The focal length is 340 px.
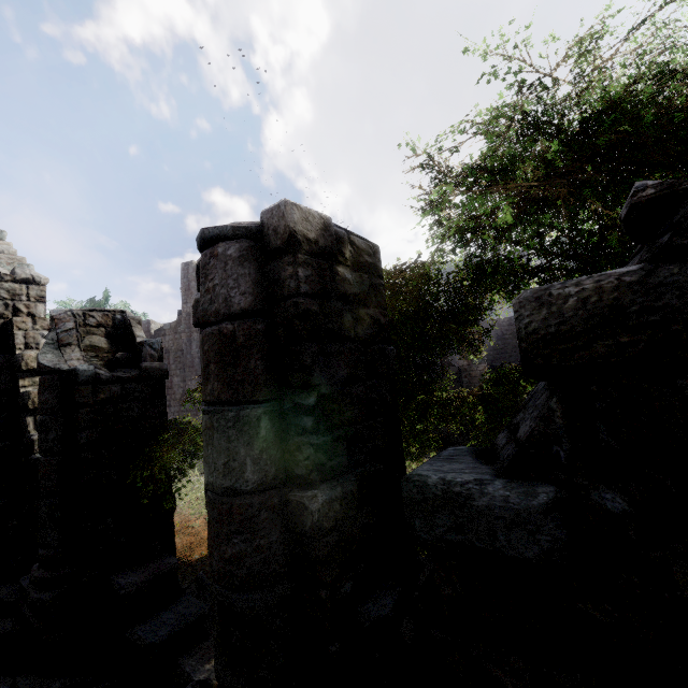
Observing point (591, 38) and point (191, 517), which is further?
point (191, 517)

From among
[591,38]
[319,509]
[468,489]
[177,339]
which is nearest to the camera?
[468,489]

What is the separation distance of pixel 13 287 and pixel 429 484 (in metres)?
11.7

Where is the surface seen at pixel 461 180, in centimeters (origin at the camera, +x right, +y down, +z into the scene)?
(140, -195, 409)

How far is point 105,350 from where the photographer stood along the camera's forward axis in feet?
20.5

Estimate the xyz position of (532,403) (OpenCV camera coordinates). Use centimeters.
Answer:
(112, 36, 205)

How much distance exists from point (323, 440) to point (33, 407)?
28.8ft

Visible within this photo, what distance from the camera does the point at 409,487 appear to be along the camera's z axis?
6.93 feet

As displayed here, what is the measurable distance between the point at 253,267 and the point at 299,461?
147 centimetres

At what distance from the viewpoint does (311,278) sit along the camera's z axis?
2568 millimetres

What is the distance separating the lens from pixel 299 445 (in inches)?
95.4

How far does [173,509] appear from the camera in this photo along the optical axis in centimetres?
598

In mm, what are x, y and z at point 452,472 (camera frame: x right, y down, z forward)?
(648, 771, 2064)

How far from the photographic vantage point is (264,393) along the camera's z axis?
2.47 m

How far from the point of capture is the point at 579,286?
5.40 ft

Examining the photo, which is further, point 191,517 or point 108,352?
point 191,517

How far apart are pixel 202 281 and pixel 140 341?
4.60 m

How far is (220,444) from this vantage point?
7.95 ft

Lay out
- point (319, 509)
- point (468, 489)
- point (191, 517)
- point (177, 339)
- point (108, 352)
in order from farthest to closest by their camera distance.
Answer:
point (177, 339), point (191, 517), point (108, 352), point (319, 509), point (468, 489)

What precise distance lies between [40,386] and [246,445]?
4.93 meters

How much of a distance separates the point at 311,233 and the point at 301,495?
6.18ft

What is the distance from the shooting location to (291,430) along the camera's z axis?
247 cm
